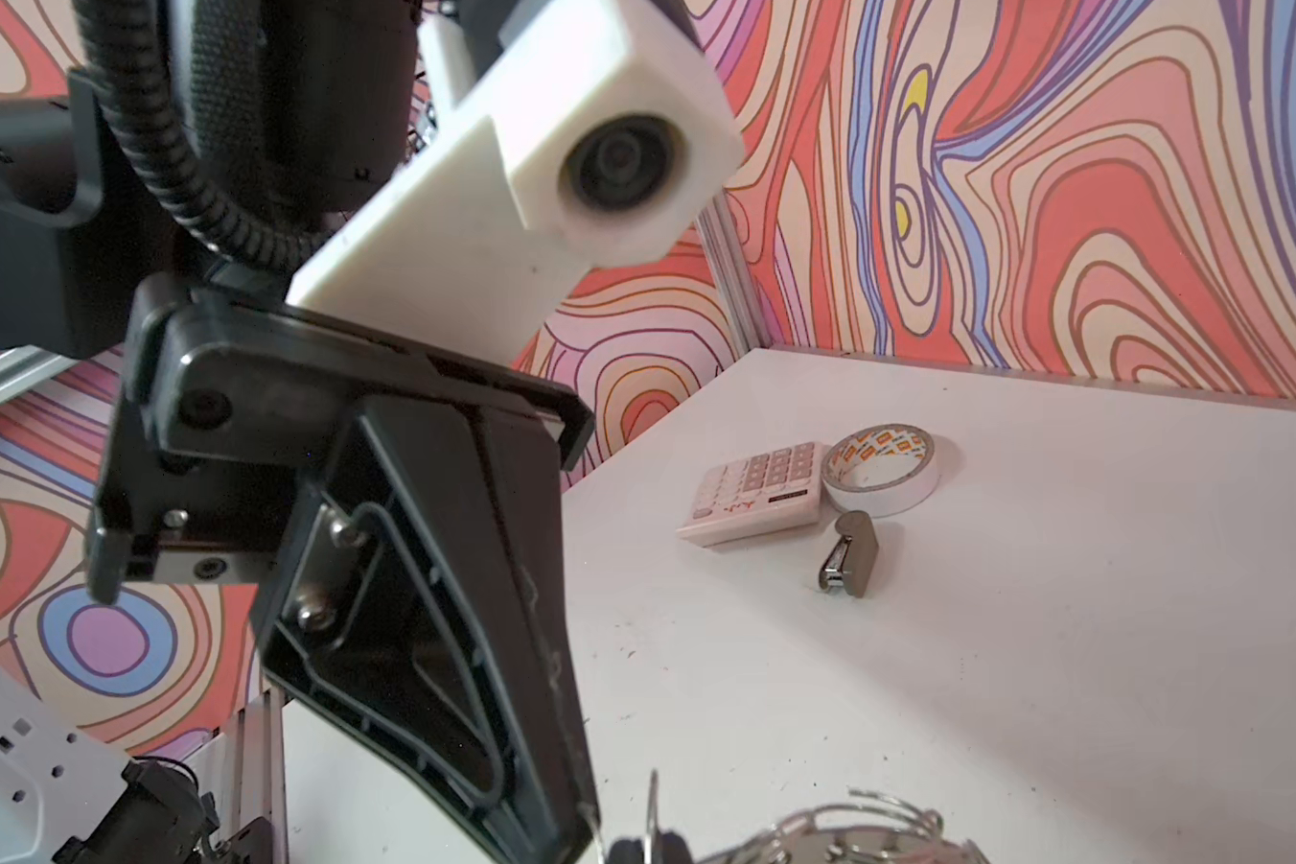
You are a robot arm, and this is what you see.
To sit at the horizontal centre of the frame, the tape roll should move left.
Toward the tape roll seen at (x=882, y=463), the calculator seen at (x=754, y=495) needs a camera-frame move of 99 mm to the right, 24 mm up and 35 mm back.
